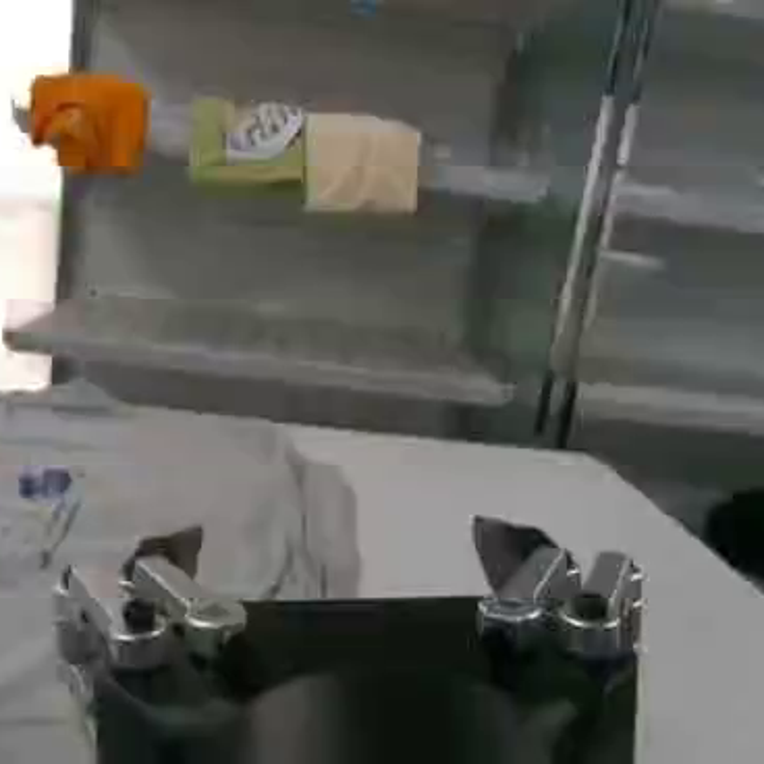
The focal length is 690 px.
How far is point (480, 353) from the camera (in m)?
1.480
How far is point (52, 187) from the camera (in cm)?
168.1
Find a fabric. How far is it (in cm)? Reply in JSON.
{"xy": [90, 106], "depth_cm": 108.9}
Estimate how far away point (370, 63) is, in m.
1.472
